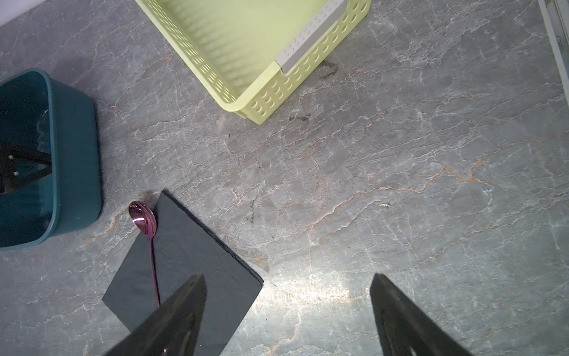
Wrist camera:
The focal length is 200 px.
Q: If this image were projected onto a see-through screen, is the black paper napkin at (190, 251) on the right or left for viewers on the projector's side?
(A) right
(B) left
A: (B)
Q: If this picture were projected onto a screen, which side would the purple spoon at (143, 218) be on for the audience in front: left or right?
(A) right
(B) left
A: (B)
